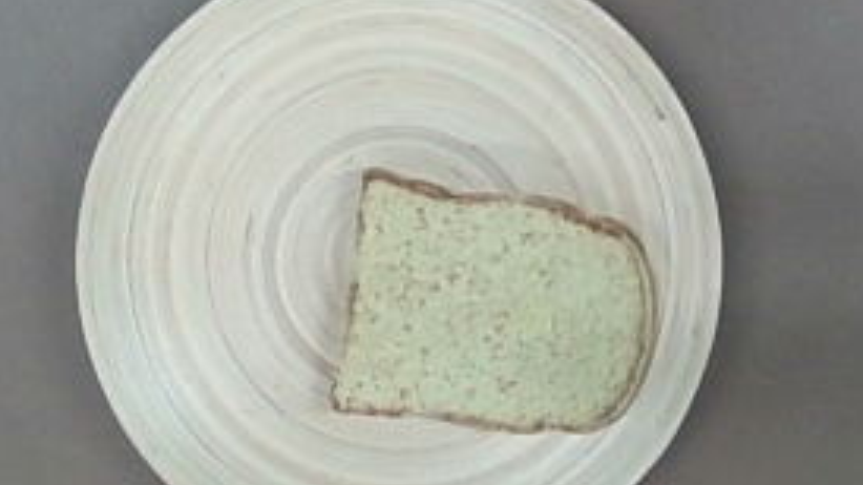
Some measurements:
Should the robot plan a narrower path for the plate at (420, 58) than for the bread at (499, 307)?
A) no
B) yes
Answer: A
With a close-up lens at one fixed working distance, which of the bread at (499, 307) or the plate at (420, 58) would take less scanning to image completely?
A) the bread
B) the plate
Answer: A
